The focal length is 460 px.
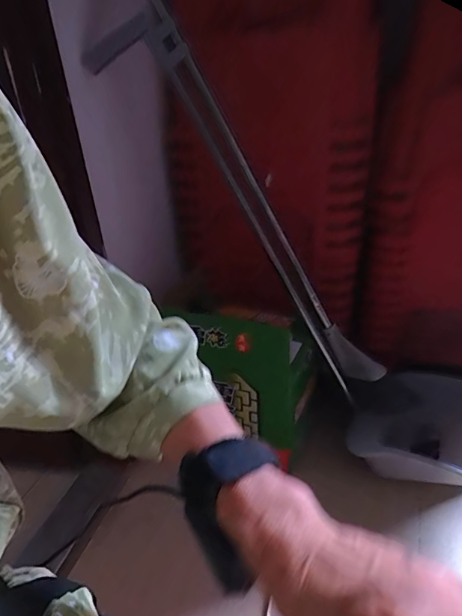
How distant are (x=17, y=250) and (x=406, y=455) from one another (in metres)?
0.813

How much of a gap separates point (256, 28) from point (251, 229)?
0.439 metres

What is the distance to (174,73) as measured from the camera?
2.528ft

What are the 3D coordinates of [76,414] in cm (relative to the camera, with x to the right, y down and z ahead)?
(-9.3, 6.5, 26.8)

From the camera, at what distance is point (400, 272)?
1028mm

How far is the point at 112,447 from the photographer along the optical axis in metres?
0.317

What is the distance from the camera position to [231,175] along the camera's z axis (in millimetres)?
804

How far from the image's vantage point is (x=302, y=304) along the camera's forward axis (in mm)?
889

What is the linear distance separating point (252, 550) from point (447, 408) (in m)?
0.846

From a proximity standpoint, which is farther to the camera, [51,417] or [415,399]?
[415,399]

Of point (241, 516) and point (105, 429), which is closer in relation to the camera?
point (241, 516)

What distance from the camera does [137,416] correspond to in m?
0.299

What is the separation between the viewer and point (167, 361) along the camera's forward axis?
320mm

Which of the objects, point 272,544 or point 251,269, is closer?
point 272,544

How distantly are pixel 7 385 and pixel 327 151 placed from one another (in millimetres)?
804

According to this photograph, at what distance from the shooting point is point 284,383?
935 mm

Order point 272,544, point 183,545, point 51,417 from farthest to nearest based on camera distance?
point 183,545, point 51,417, point 272,544

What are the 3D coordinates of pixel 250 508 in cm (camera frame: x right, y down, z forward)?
(1.0, 10.8, 23.4)

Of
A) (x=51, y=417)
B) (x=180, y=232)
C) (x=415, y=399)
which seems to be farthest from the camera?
(x=180, y=232)

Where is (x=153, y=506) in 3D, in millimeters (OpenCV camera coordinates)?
(-157, 401, 874)

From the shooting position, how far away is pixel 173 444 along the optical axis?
0.281 m

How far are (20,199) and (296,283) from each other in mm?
698

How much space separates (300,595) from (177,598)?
715mm
